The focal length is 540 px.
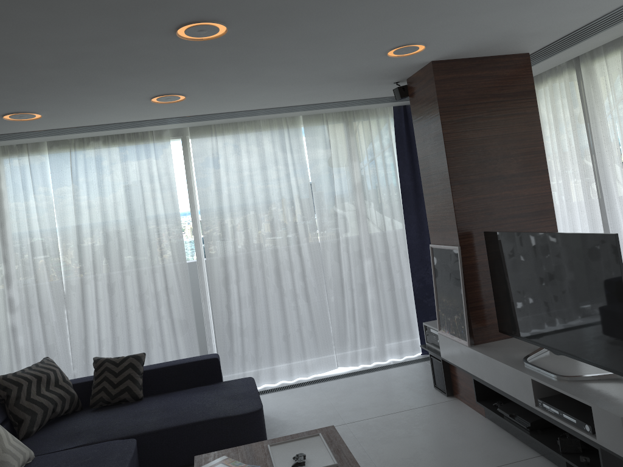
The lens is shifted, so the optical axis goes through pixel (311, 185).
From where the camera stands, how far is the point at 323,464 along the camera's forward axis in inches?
104

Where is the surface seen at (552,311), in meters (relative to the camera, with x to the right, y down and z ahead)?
(1.39, 0.73, 3.10)

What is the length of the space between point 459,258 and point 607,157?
5.33ft

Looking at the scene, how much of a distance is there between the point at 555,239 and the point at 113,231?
3.81m

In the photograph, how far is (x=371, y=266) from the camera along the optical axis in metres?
5.42

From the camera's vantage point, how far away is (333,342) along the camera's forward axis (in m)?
5.28

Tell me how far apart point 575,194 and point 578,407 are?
2.48 meters

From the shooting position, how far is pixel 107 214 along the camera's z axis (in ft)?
16.4

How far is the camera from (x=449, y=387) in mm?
4237

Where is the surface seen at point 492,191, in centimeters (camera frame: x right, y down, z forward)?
(131, 4, 389)

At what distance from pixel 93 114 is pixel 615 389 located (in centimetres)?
381

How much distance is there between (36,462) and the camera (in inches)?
128

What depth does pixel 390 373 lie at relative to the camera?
198 inches

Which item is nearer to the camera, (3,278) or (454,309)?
(454,309)

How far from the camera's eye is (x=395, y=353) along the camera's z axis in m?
5.40

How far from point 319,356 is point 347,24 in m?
3.47

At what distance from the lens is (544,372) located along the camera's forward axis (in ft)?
10.00

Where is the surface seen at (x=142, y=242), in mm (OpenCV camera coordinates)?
(-1600, 538, 5094)

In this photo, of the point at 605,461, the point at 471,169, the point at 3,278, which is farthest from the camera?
the point at 3,278

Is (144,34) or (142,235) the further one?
(142,235)

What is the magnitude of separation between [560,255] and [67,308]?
13.6 ft

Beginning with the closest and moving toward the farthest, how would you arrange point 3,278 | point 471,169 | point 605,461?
point 605,461
point 471,169
point 3,278
